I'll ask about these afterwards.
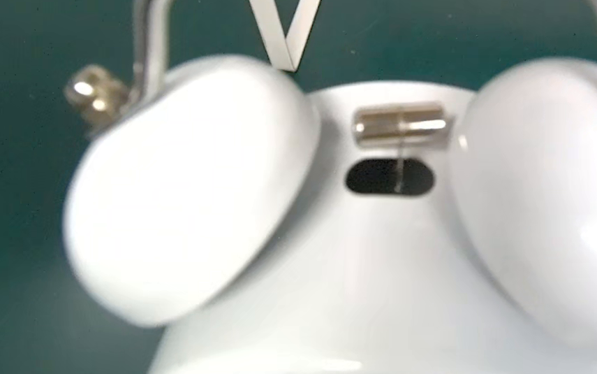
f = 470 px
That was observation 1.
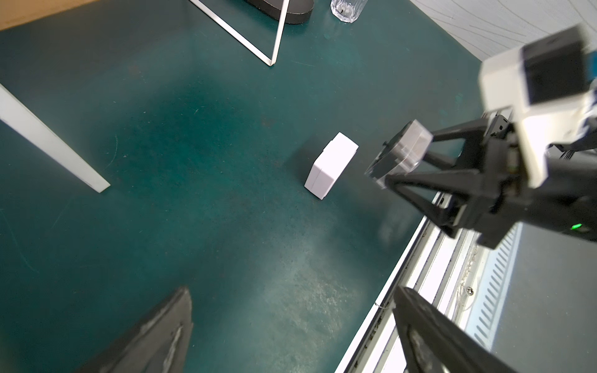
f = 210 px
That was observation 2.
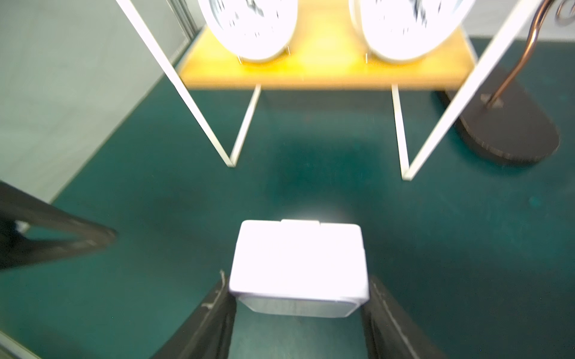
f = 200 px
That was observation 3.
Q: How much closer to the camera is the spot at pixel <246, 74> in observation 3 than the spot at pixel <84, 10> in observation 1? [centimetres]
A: 12.4
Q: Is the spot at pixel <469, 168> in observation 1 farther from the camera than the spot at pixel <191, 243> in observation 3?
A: No
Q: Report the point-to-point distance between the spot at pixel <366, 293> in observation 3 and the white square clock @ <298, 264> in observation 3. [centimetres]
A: 2.7
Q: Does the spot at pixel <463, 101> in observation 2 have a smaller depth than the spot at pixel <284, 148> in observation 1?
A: No
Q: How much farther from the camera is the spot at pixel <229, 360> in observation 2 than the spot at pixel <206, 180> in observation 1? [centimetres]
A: 13.0
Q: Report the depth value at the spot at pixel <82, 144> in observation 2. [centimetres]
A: 22.9
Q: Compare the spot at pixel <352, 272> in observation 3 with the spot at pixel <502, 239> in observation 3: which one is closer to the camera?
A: spot at pixel <352, 272> in observation 3
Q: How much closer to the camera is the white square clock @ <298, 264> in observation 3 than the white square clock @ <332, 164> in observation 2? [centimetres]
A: 15.1
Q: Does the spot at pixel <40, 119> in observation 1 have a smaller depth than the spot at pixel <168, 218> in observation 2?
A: No
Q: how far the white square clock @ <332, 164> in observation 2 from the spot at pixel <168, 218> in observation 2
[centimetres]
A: 18.6
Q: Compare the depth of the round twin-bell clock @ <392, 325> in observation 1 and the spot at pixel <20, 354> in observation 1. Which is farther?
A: spot at pixel <20, 354> in observation 1
